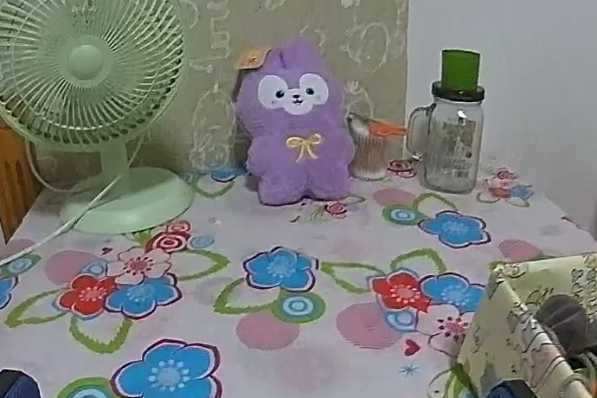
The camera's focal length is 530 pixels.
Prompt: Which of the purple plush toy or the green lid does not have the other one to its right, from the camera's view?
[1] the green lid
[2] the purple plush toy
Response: 1

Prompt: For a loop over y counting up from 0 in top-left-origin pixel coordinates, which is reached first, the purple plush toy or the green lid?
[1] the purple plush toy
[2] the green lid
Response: 2

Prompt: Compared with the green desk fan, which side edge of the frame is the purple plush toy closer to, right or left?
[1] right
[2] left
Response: 1

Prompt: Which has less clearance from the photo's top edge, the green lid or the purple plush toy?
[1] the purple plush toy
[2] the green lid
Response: 2

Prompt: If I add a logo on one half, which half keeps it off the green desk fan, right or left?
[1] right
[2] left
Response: 1

